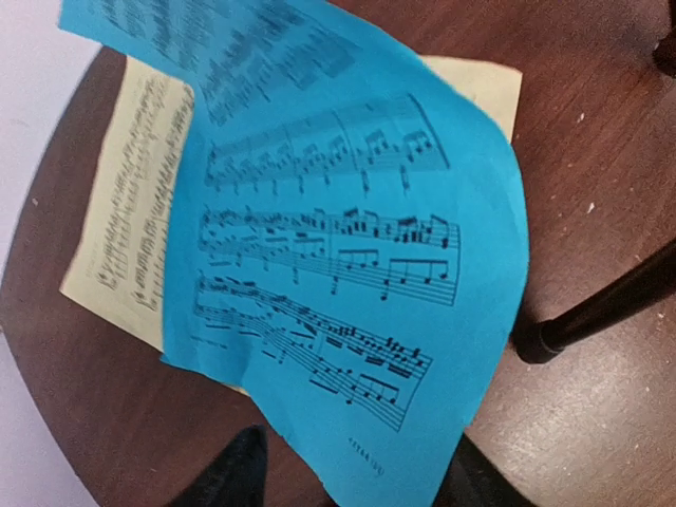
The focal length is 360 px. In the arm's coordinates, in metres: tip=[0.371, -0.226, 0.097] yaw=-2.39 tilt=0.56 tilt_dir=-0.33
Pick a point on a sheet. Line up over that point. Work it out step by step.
Sheet: at (128, 303)
Where the gripper would land: (399, 375)
Offset right in the image ≈ -0.193 m
Offset up in the image ≈ 0.031 m
Image right, in the arm's axes = (cos(yaw), sin(yaw)) = (cos(-2.39), sin(-2.39)) = (-0.731, -0.683)
Image up, in the arm's axes = (-sin(yaw), cos(yaw)) = (0.683, -0.731)
Move = offset right × image right + offset up × image up = -0.193 × (-0.731, -0.683) + 0.031 × (0.683, -0.731) = (0.162, 0.109) m
New position = tip + move = (0.371, -0.226) + (0.162, 0.109) = (0.533, -0.117) m
Length of the move = √(0.162² + 0.109²) = 0.195 m
Lined up already (within 0.02 m)? 0.195 ≥ 0.02, so no
